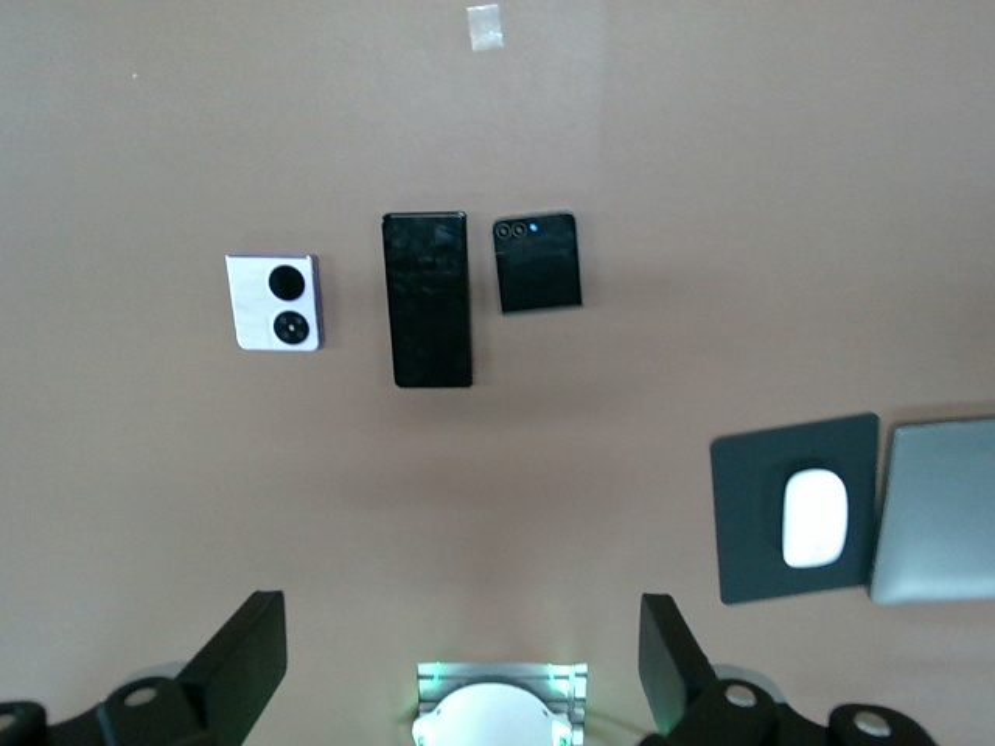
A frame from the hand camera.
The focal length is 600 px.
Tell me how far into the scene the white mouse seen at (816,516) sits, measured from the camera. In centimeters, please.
59.5 centimeters.

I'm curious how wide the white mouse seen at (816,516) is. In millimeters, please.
My estimate is 63 millimeters.

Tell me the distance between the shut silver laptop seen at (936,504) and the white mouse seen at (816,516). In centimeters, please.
About 12.4 centimeters apart.

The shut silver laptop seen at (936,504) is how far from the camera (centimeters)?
59.9 centimeters from the camera.

